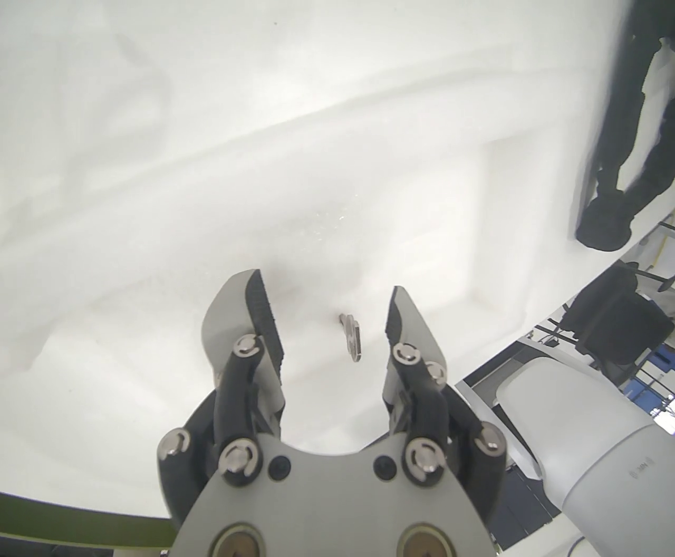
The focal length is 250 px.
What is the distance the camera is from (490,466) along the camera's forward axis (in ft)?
0.204

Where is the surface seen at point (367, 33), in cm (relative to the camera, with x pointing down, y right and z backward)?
(-10.4, 1.4, -9.6)

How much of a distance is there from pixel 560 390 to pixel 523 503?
5.174 meters

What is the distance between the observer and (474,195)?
14.6cm

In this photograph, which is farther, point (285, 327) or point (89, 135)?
point (285, 327)

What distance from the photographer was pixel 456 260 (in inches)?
6.61

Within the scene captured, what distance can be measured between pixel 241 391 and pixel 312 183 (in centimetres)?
8.8

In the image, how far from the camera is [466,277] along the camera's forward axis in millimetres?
180

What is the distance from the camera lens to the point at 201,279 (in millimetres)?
114

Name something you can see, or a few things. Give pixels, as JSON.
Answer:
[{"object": "small metal key", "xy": [353, 338]}]

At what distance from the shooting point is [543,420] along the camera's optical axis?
42.4 cm

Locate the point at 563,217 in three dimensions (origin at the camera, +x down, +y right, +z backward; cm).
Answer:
(-6.4, 20.5, -21.2)

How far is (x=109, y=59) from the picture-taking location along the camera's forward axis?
0.075 metres

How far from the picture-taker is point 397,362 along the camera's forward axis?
8.7 cm

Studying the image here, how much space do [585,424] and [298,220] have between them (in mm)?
567

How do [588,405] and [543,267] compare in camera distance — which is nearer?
[543,267]

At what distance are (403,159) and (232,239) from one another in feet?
0.288
